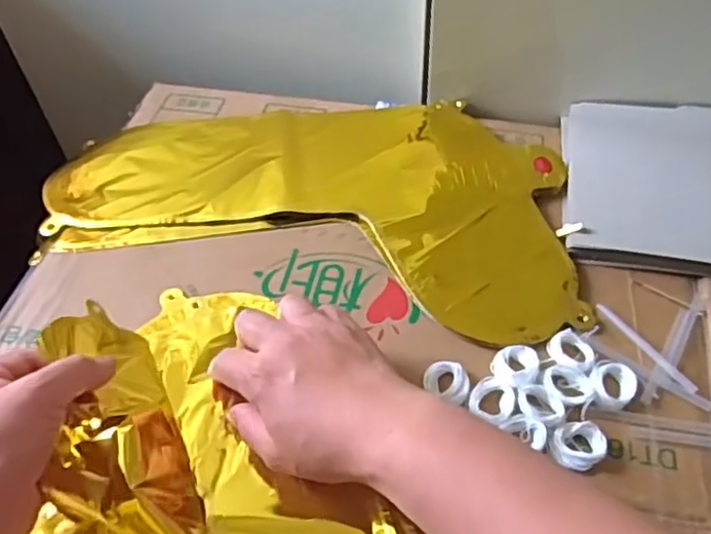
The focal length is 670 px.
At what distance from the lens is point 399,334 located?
17.53 inches

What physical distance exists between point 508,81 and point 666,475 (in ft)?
1.143

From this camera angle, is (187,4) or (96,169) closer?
(96,169)

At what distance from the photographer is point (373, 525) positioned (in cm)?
36.0

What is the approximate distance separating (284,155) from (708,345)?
0.342 meters

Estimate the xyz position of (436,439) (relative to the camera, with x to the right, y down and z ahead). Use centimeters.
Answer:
(3.7, 7.7, 30.2)

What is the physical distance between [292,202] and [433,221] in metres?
0.111

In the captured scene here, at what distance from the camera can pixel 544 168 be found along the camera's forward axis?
52.4 cm

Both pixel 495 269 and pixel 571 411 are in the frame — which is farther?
pixel 495 269

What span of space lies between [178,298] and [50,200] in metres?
0.162

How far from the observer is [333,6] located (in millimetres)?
640

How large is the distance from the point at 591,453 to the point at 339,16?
458 millimetres

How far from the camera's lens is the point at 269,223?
51.5 centimetres

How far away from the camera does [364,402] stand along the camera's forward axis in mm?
320

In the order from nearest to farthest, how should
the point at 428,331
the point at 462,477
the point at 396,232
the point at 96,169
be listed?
1. the point at 462,477
2. the point at 428,331
3. the point at 396,232
4. the point at 96,169

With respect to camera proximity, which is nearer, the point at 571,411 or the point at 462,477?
the point at 462,477

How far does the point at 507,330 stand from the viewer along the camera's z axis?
44.0 cm

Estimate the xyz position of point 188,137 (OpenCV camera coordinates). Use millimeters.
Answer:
(-146, -114, 586)

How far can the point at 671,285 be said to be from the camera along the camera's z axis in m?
0.464

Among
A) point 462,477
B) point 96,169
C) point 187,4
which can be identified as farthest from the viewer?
point 187,4

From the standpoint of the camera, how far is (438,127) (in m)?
0.566

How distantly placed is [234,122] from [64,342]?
0.288 m

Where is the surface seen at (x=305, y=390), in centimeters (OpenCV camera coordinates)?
(-2.5, 6.2, 33.4)
